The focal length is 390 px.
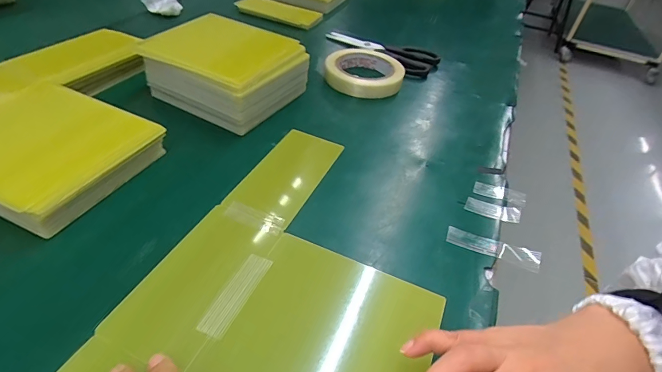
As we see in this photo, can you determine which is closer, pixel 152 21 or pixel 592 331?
pixel 592 331

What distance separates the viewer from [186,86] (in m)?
0.43

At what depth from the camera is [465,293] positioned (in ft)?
1.01

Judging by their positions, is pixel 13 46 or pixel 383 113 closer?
pixel 383 113

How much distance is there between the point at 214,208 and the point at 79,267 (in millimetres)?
110

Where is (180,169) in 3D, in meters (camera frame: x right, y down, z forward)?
(-0.150, -0.016, 0.388)

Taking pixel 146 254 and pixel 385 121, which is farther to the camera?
pixel 385 121

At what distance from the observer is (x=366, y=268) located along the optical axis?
317mm

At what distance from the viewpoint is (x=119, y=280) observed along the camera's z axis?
28.8 centimetres

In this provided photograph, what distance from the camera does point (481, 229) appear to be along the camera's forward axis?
36.2cm

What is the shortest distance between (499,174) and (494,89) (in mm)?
219

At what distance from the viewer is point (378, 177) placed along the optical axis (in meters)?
0.40

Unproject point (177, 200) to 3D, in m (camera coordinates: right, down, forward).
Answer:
(-0.140, 0.013, 0.355)

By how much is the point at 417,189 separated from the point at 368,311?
15.4cm

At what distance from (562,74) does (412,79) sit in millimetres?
2066

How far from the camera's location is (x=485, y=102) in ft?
1.79

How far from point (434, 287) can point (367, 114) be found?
253 millimetres

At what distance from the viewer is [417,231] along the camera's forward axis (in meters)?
0.35

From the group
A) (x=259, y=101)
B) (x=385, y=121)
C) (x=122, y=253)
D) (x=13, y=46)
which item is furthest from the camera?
(x=13, y=46)

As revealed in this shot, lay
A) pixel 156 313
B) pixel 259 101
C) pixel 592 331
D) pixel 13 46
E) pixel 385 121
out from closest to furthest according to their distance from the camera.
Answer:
pixel 592 331 < pixel 156 313 < pixel 259 101 < pixel 385 121 < pixel 13 46

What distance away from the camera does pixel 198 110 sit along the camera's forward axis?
0.44m

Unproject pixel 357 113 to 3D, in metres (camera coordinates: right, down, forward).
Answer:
(0.034, -0.092, 0.491)

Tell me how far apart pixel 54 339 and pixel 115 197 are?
0.441 feet
